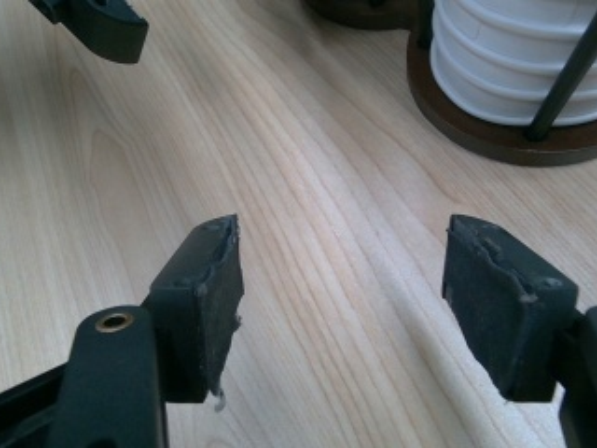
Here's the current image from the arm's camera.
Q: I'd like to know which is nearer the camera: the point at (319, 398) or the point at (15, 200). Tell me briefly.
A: The point at (319, 398), by the look of it.
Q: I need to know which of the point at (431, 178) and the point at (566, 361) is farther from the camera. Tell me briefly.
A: Looks like the point at (431, 178).
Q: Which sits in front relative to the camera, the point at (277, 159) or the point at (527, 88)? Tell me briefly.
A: The point at (527, 88) is closest.
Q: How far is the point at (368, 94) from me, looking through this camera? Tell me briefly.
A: Roughly 7.5 in from the viewpoint.
